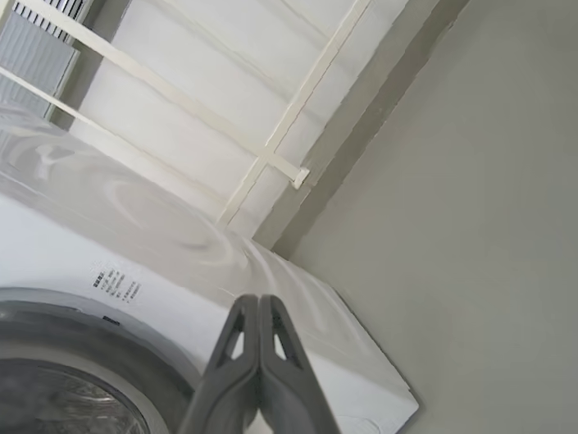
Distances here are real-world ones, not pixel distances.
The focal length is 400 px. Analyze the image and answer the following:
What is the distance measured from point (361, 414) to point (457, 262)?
0.970ft

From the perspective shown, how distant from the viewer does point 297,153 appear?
135.3 centimetres

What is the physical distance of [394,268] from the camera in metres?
0.804

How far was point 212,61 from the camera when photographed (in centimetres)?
118.0

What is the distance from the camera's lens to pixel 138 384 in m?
0.428

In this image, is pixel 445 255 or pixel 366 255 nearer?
pixel 445 255

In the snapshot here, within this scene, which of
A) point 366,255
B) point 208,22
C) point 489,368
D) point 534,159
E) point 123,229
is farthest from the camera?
point 208,22

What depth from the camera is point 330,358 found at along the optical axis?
1.699 feet

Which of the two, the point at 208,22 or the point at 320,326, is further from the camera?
the point at 208,22

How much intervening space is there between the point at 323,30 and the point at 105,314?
41.46 inches

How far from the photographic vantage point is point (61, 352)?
396mm

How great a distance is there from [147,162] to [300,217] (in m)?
0.489

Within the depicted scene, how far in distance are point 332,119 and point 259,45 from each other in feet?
1.080

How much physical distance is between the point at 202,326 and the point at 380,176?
2.382ft

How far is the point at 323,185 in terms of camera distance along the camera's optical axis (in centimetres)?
120.2

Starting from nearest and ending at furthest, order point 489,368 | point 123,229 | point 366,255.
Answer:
1. point 123,229
2. point 489,368
3. point 366,255

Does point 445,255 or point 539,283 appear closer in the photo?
point 539,283

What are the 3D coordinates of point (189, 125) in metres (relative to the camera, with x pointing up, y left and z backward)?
(0.274, 0.298, -1.211)

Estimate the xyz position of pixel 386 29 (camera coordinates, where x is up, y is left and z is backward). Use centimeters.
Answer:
(56.6, -29.3, -128.7)

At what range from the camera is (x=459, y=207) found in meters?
0.761

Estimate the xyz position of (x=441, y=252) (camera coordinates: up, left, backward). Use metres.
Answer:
(-0.063, -0.265, -0.732)

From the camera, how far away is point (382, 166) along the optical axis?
3.550ft

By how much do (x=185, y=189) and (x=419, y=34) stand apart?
803 millimetres
